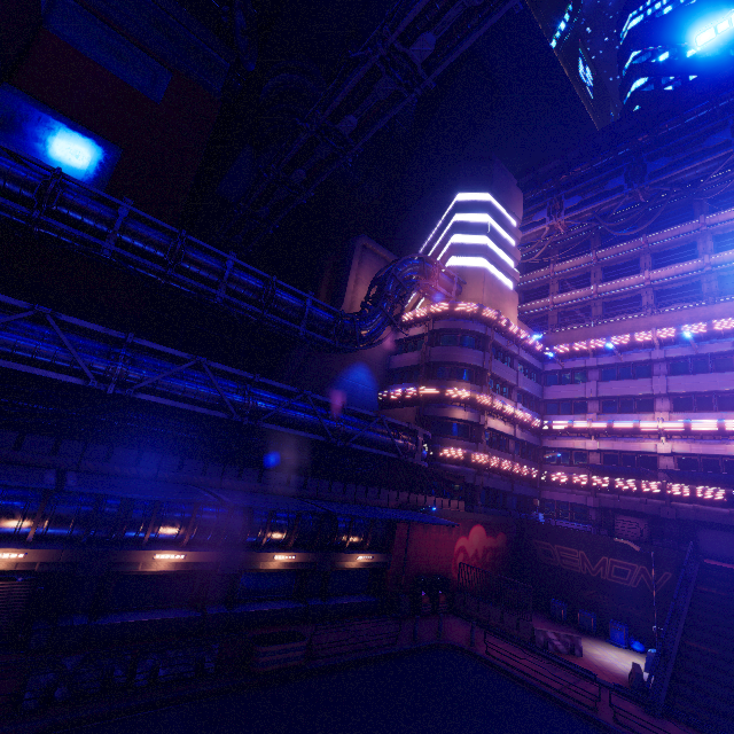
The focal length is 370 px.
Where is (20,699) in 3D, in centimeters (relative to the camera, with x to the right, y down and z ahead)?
(-902, 863, 954)

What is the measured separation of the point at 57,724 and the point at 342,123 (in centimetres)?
2412

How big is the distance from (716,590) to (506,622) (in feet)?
36.8

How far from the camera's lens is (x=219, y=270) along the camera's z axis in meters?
19.5

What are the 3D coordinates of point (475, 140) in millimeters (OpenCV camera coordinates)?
(20598, -43049, 69750)

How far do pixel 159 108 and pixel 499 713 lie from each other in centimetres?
4092

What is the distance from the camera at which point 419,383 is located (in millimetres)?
31328

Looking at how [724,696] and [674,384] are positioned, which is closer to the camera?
[724,696]

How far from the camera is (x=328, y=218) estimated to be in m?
61.5

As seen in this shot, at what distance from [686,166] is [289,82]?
1574 inches

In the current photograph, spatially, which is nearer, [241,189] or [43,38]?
[43,38]

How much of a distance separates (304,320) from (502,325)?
63.6ft

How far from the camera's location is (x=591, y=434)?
32.4 meters

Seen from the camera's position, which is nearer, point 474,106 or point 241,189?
point 241,189

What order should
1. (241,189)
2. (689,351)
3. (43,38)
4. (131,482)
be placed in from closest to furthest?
(131,482), (43,38), (689,351), (241,189)

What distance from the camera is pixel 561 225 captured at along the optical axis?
44.1 meters

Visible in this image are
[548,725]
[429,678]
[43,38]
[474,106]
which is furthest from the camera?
[474,106]

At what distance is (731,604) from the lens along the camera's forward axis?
61.8 ft

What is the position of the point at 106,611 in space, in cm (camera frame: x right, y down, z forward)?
(-968, 908, 1361)

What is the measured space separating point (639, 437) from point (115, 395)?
3591 cm

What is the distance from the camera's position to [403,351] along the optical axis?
1380 inches

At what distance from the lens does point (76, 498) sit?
13.3m

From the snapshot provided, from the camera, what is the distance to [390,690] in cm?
1359
